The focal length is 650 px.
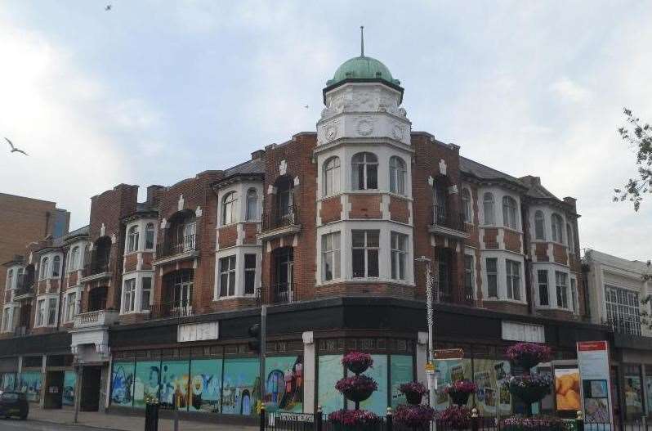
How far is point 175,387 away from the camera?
32.5 metres

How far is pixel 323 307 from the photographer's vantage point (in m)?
25.8

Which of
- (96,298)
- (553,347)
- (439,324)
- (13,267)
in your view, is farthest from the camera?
(13,267)

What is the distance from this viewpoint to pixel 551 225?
117 ft

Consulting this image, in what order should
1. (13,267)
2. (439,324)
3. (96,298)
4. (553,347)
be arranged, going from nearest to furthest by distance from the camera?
(439,324) → (553,347) → (96,298) → (13,267)

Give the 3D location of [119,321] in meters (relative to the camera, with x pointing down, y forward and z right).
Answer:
(6.18, 38.12, -12.01)

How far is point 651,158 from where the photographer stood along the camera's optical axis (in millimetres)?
22016

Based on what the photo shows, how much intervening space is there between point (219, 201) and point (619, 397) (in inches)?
912

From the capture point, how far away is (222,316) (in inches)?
1193

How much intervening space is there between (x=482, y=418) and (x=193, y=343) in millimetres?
14050

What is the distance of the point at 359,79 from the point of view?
28516mm

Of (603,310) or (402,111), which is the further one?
(603,310)

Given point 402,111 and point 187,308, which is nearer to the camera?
point 402,111

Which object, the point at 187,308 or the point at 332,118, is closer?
the point at 332,118

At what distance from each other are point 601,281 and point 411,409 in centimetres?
2545

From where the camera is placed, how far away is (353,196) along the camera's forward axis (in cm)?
2705

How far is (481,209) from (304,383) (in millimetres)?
13491

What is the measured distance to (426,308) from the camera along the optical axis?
2628cm

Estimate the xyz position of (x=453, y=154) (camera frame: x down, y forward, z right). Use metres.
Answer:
(-2.94, 31.45, 6.10)

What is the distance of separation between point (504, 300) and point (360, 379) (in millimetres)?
15007

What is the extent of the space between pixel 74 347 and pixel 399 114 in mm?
24783

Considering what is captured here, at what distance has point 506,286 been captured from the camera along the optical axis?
32094mm

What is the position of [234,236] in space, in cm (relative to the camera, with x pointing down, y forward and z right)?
(103, 3172, -441)
